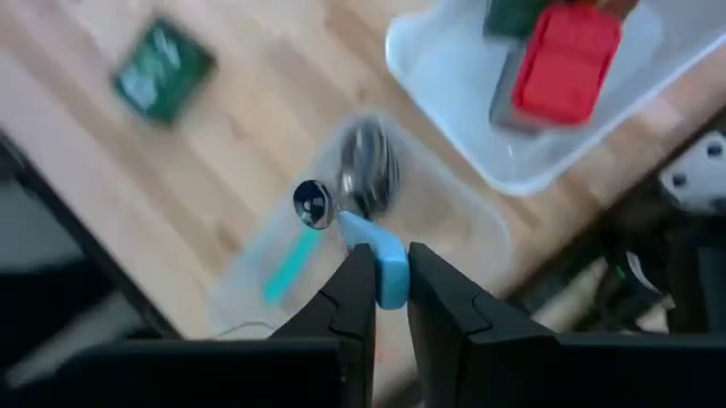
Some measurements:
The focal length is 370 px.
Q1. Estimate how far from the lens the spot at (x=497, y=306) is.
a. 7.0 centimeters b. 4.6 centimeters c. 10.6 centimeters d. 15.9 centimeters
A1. a

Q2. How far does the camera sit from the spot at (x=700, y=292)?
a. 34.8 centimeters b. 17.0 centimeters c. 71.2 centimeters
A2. b

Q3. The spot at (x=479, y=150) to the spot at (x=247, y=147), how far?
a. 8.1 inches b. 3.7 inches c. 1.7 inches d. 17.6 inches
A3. a

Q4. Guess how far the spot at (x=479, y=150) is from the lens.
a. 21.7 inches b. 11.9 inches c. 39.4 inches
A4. b

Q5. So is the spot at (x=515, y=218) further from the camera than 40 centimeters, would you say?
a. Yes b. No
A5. b

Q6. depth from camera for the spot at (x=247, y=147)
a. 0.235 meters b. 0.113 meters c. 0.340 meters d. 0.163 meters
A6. c

